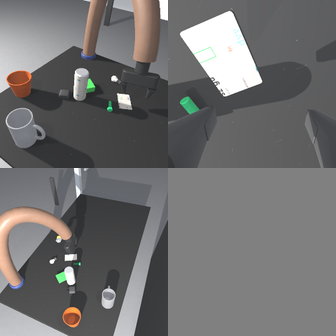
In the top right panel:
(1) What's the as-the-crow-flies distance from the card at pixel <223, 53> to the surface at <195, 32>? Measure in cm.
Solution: 3.1 centimeters
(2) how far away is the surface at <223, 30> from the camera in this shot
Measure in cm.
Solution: 13.0 centimeters
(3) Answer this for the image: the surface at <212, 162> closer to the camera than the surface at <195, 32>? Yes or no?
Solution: no
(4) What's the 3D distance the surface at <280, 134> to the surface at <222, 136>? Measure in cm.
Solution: 9.8 centimeters
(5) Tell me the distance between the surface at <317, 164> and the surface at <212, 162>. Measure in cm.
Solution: 24.3 centimeters
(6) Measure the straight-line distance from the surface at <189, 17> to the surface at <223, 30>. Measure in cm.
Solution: 3.0 centimeters
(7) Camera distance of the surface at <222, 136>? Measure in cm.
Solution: 22.2 centimeters
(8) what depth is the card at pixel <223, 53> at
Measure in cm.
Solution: 14.3 centimeters
